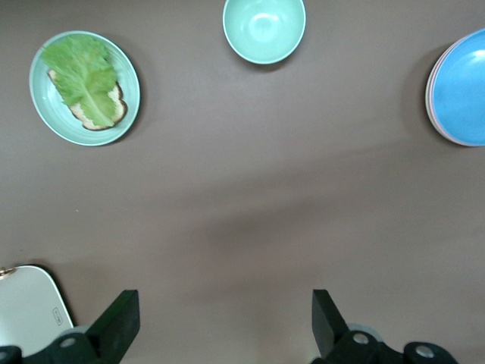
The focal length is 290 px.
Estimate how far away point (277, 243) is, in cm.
60.9
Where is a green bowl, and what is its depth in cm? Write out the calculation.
Pixel: (263, 29)
Edges: (224, 32), (303, 32)
Size in the image = 303 − 224 = 79 px
Actual size ≈ 13.1 cm
Distance from the camera = focal length × actual size / size in the image = 290 × 13.1 / 79 = 48.1 cm
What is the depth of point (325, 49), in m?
0.529
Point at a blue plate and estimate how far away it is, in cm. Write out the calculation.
Pixel: (54, 113)
Edges: (47, 125), (121, 51)
Size in the image = √((121 − 47)² + (125 − 51)²) = 105 px
Actual size ≈ 19.7 cm
Distance from the camera = focal length × actual size / size in the image = 290 × 19.7 / 105 = 54.4 cm
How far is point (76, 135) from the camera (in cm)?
55.5
